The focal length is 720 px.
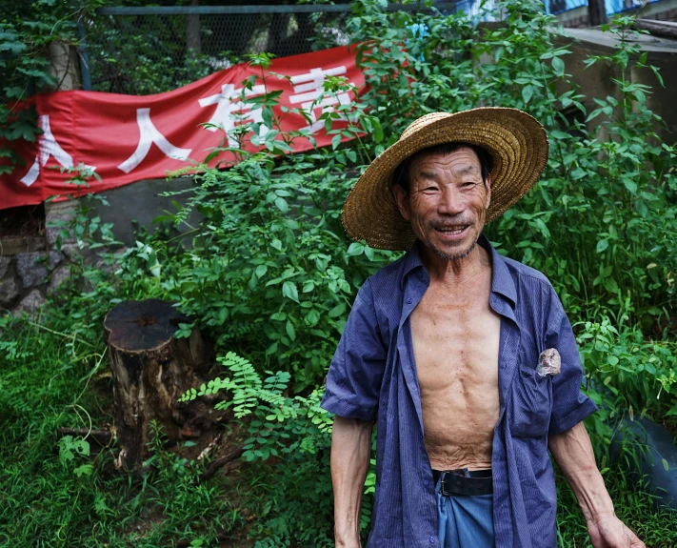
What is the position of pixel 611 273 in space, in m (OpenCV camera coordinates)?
(1.67, -0.01, 4.37)

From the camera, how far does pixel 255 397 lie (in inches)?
138

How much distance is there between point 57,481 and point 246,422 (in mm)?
1139

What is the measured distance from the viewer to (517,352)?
2047mm

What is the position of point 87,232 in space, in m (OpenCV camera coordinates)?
(-1.96, -0.33, 5.60)

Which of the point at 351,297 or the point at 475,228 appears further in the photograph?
the point at 351,297

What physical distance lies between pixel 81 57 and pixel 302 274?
3445 mm

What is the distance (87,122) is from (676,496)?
5.12 m

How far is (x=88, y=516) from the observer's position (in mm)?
4004

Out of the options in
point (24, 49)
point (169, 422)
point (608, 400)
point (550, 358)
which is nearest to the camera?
point (550, 358)

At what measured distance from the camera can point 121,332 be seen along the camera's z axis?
14.3ft

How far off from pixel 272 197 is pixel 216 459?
155 cm

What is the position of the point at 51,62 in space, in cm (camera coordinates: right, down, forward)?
(-240, -177, 598)

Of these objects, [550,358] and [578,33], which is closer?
[550,358]

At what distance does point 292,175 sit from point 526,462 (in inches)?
101

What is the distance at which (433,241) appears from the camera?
82.9 inches

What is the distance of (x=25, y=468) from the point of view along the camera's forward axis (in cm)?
432

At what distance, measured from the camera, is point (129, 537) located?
12.6 feet

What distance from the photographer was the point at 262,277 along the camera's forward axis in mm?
4191

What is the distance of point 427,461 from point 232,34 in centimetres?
544

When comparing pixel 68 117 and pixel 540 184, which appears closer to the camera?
pixel 540 184

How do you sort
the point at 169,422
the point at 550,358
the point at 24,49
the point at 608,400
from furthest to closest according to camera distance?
1. the point at 24,49
2. the point at 169,422
3. the point at 608,400
4. the point at 550,358

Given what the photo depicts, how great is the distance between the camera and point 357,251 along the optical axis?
383 cm
